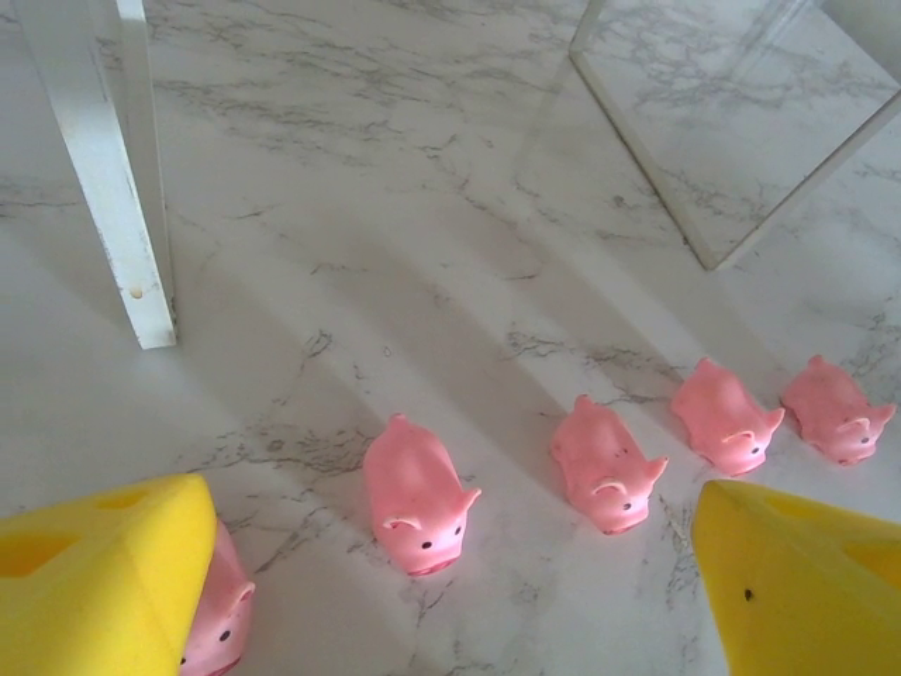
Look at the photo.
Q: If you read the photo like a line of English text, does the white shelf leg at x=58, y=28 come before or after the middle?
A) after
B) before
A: B
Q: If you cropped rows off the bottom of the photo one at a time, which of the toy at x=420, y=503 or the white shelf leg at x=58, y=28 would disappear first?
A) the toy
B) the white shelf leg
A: A
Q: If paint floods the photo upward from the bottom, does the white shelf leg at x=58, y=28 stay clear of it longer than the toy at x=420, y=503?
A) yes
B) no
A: A
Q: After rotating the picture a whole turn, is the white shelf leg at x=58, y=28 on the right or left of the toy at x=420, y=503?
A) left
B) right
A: A
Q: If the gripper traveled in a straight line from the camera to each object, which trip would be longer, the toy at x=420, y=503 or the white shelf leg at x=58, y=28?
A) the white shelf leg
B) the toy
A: B
